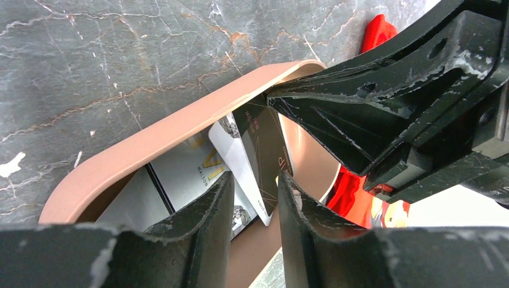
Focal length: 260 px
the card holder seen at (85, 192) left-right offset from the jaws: 6 cm to the left
